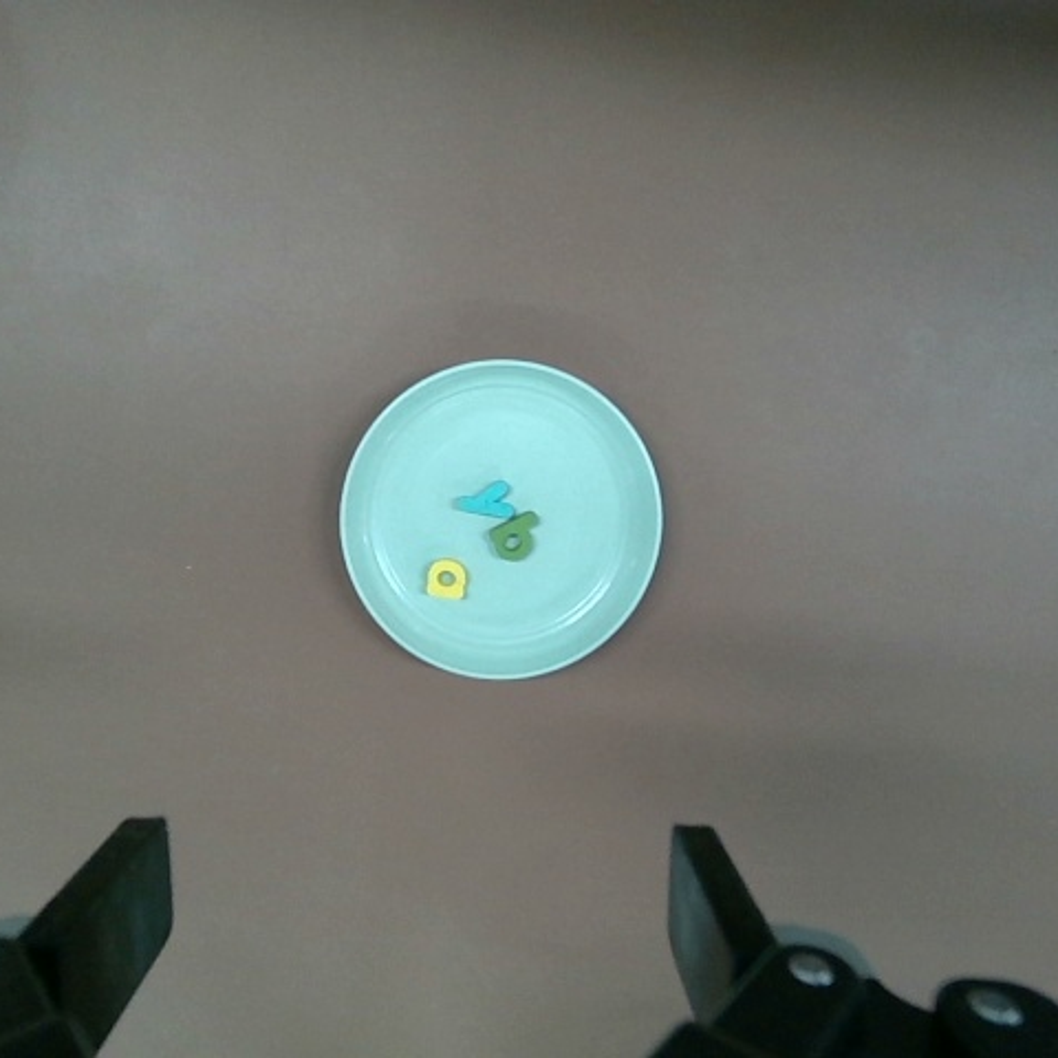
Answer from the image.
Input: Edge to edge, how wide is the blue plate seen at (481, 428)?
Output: Around 20 cm.
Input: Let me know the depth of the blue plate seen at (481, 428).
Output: Around 53 cm.
